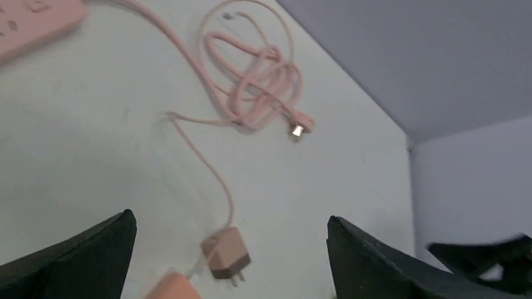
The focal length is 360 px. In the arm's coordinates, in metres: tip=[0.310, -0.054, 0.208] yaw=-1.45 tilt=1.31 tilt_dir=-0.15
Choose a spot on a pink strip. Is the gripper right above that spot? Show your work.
Pink strip: at (10, 14)
Spot straight below the gripper: (61, 254)
Error right in the picture: about -0.076 m
Error up in the picture: about 0.169 m
Picture right, in the arm's axes = (cos(yaw), sin(yaw)) = (cos(-1.45), sin(-1.45)) = (0.121, -0.993)
Picture up, in the arm's axes = (-sin(yaw), cos(yaw)) = (0.993, 0.121)
Move = error right * picture right + error up * picture up = -0.076 * (0.121, -0.993) + 0.169 * (0.993, 0.121) = (0.159, 0.096) m
Target = tip + move = (0.310, -0.054) + (0.159, 0.096) = (0.469, 0.042) m
Length of the move = sqrt(0.159^2 + 0.096^2) = 0.186 m
Lined up (within 0.02 m)? 0.186 >= 0.02, so no
